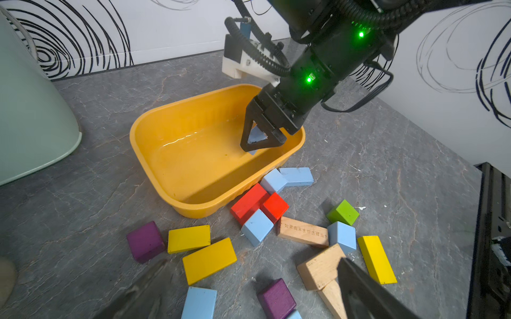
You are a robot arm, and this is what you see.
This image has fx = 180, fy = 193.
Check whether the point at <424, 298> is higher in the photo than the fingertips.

No

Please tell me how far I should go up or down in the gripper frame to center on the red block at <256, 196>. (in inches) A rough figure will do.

Down 3 inches

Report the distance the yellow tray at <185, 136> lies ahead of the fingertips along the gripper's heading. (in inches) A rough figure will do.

Approx. 9 inches

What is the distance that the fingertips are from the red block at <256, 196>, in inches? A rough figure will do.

Approx. 7 inches

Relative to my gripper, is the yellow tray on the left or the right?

Left

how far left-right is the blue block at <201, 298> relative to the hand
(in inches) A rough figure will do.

Left 2 inches

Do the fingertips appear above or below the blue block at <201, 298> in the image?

Above

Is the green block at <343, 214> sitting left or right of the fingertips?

Right

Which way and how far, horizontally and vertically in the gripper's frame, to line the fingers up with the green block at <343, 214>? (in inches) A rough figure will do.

Right 5 inches, down 4 inches

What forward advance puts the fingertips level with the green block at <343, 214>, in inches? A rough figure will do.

Approx. 6 inches

